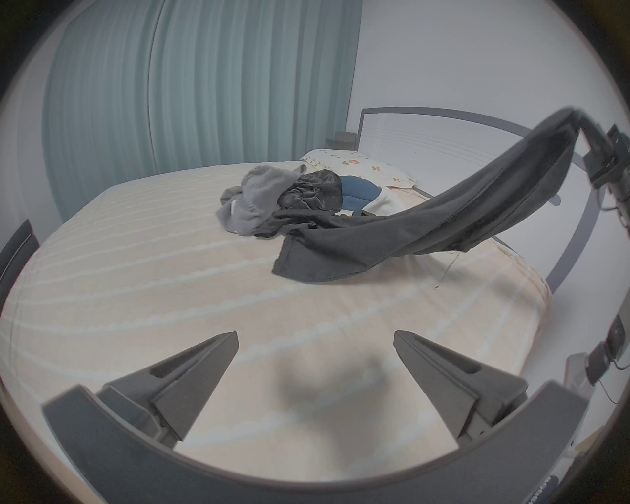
1. From where this photo was taken, how far away is the spot at (227, 118)?
[A] 49.2 centimetres
[B] 102.1 centimetres
[C] 439.1 centimetres
[D] 211.7 centimetres
[B]
2. Nearer to camera: the spot at (402, 377), or the spot at (233, 195)?
[A] the spot at (402, 377)
[B] the spot at (233, 195)
[A]
3. So how far away from us is the spot at (230, 191) in this picture?
[A] 23.9 centimetres
[B] 12.7 centimetres
[C] 44.8 centimetres
[D] 83.9 centimetres
[C]
4. I'd like the distance from the camera to the spot at (332, 351).
[A] 35.9 centimetres
[B] 18.1 centimetres
[B]
5. I'm checking: the spot at (210, 308) further than 10 centimetres from the camera?
[A] No
[B] Yes
[B]
6. What's the distance between the spot at (332, 351) and the spot at (402, 377)?
[A] 8.9 centimetres
[B] 5.4 centimetres
[A]
7. Check whether the distance from the camera to the spot at (317, 274) is below 10 centimetres.
[A] No
[B] Yes
[A]
8. What is the Euclidean distance between the spot at (233, 195) and the spot at (210, 308)?
[A] 35.9 centimetres
[B] 54.8 centimetres
[C] 23.4 centimetres
[A]
